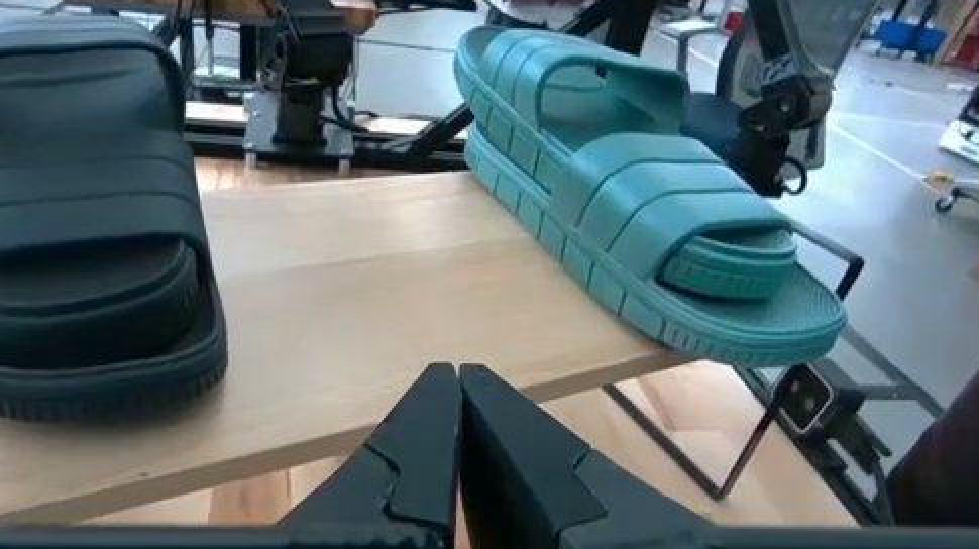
The estimated width of the green slide at (630, 200) is 3.8 inches.
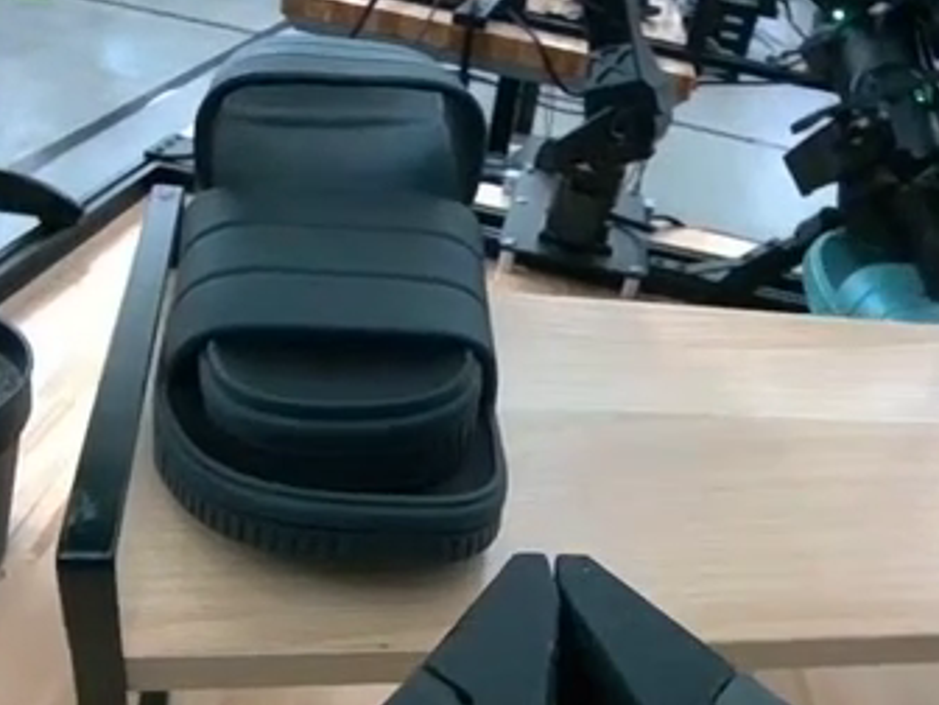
The estimated width of the black slide at (325, 379) is 3.3 inches.
